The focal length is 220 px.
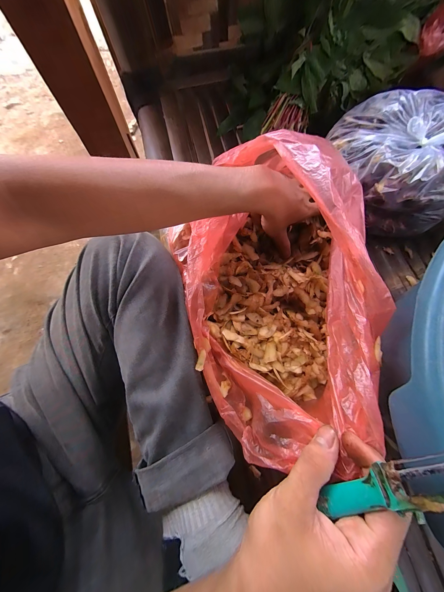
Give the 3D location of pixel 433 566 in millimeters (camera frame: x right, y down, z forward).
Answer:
(251, 322, 258)

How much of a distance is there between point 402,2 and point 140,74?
1.520ft

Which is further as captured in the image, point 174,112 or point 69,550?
point 174,112

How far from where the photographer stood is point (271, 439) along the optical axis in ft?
0.657

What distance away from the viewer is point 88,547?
27.4 centimetres

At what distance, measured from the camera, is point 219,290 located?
0.291 metres

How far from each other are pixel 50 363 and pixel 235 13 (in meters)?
0.690

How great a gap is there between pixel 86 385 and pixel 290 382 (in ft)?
0.921

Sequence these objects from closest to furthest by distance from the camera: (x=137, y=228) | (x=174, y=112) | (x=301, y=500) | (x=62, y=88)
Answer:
(x=301, y=500), (x=137, y=228), (x=174, y=112), (x=62, y=88)

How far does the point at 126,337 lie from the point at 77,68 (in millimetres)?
675

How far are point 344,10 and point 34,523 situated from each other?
80.3 cm

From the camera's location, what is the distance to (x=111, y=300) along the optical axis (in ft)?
0.932

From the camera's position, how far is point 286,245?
0.344 m

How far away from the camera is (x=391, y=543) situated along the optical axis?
0.122 m

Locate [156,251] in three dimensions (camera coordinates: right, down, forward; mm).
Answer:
(-90, -62, 299)

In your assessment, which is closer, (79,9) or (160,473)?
(160,473)

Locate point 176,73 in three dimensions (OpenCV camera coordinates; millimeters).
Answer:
(-96, -470, 458)

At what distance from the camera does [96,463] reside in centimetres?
29.8

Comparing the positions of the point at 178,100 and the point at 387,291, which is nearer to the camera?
the point at 387,291

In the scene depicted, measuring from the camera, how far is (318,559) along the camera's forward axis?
124 millimetres

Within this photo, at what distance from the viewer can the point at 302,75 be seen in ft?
1.213

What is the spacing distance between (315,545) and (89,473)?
0.973 ft

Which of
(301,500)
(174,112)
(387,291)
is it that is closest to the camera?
(301,500)
